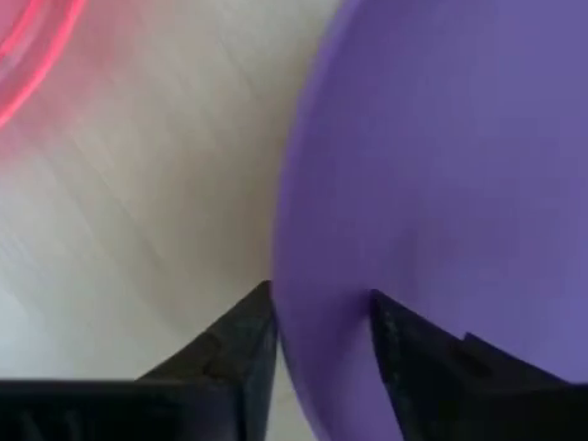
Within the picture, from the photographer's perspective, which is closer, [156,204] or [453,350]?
[453,350]

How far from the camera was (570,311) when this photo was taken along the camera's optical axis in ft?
0.369

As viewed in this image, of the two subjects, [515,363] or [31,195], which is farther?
[31,195]

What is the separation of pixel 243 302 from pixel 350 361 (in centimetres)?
3.4

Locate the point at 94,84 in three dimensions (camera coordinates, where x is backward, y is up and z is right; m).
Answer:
(-0.100, 0.034, -0.050)

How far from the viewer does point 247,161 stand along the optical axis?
0.104m

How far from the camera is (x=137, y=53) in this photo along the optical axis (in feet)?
0.321

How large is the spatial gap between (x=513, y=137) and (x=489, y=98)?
0.46 inches

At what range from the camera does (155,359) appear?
124 millimetres

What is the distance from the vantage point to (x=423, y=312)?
111mm

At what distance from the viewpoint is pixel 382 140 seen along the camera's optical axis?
0.100m

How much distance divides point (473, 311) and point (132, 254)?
0.313 ft

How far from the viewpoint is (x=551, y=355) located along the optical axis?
0.115 meters

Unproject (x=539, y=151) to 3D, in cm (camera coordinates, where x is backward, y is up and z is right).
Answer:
(-10.2, 1.7, 6.0)

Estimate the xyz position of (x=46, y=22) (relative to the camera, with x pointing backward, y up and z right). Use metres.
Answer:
(-0.096, 0.048, -0.060)

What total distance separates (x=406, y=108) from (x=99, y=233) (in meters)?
0.088

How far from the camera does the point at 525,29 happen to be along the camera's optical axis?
0.308ft

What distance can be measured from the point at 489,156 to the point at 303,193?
47mm

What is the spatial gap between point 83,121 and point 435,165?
0.295ft

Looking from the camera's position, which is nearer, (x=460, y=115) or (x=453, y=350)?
(x=453, y=350)

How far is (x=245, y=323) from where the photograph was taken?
0.079m
